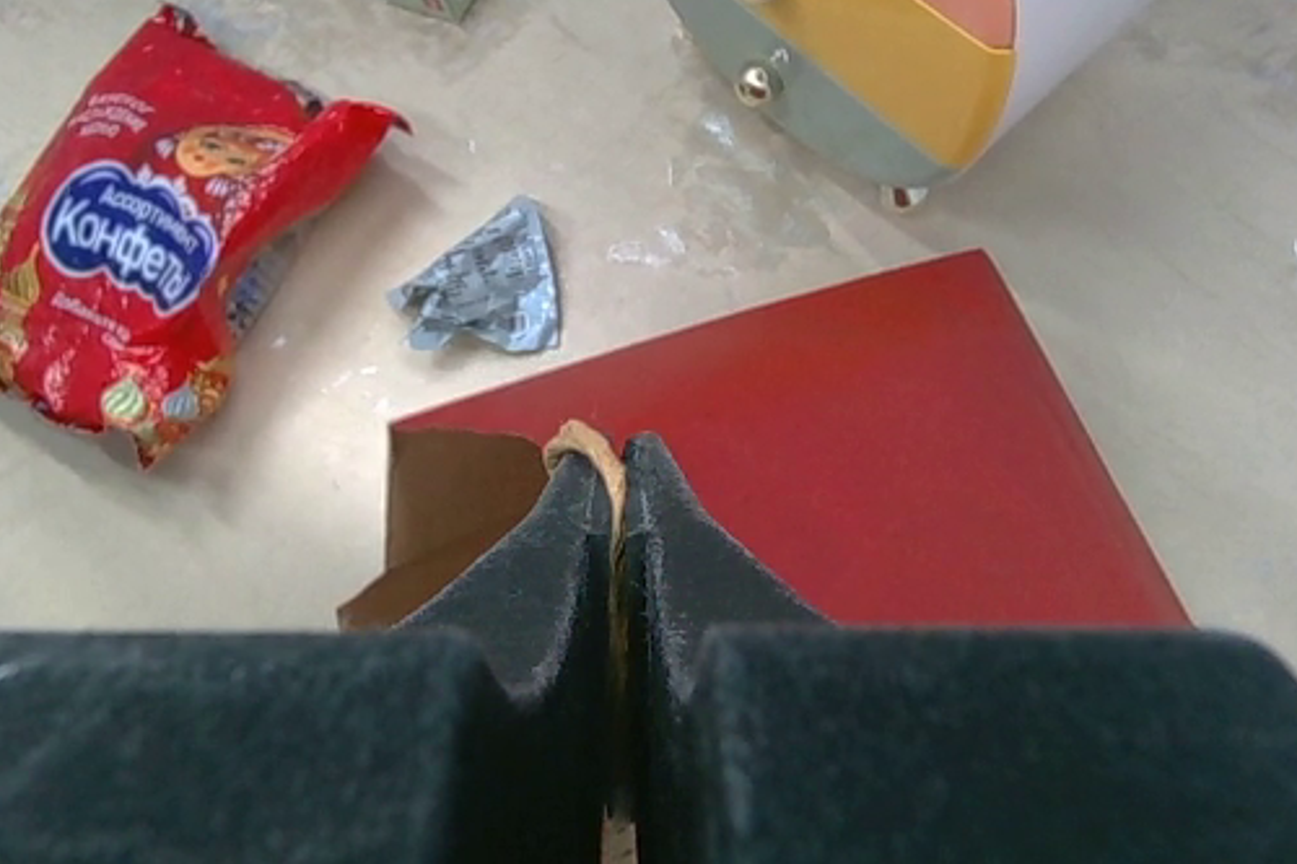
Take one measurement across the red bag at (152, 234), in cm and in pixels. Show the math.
Physical size ~ 21.4 cm
Endpoints: (35, 407), (263, 73)
Apparent size = sqrt((263 - 35)**2 + (407 - 73)**2) = 404 px
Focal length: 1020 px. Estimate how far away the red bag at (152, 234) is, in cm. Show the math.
Depth = focal length * physical size / apparent size = 1020 * 21.4 / 404 = 54.0 cm
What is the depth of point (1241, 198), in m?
0.515
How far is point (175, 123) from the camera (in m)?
0.519
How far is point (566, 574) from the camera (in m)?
0.092
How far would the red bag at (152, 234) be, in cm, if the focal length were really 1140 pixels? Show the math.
Depth = focal length * physical size / apparent size = 1140 * 21.4 / 404 = 60.4 cm
